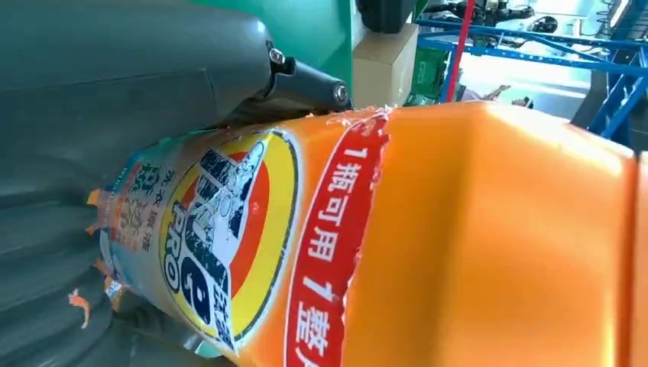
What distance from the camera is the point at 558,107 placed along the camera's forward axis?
469.9 centimetres

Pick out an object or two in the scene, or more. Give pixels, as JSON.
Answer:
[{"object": "bottle", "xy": [458, 245]}]
